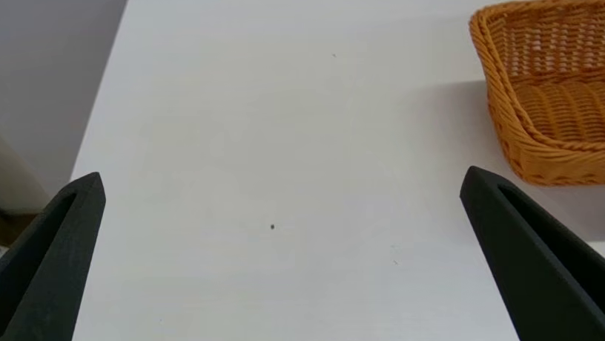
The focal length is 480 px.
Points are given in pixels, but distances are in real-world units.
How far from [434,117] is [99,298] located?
378 millimetres

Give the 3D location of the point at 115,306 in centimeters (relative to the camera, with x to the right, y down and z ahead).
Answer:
(-16.4, 11.9, 39.7)

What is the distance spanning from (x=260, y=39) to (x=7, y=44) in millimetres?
517

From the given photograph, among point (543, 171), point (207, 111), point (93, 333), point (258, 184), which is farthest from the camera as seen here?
point (207, 111)

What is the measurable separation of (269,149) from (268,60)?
0.144m

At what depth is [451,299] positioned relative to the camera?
1.293 feet

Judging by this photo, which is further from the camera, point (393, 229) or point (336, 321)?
point (393, 229)

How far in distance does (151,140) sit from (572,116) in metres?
0.430

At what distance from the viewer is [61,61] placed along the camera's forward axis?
0.856m

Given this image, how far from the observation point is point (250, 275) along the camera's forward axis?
41.3 centimetres

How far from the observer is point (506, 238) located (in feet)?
0.354

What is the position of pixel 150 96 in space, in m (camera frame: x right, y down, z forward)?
(-0.183, -0.089, 0.569)

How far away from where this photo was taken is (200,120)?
1.761 feet

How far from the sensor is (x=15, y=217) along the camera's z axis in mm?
1328

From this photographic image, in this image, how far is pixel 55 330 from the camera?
0.082 metres

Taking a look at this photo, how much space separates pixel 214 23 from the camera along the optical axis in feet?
2.138

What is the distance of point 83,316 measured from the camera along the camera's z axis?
0.393 meters

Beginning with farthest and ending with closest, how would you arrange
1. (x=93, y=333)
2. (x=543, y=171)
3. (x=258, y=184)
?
(x=258, y=184) > (x=543, y=171) > (x=93, y=333)

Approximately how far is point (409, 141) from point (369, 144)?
4.0 centimetres

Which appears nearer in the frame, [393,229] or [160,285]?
[160,285]

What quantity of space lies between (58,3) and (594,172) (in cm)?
77.8

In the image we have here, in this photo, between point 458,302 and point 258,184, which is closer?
point 458,302

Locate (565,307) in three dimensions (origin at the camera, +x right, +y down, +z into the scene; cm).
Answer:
(4.6, 2.4, 8.7)
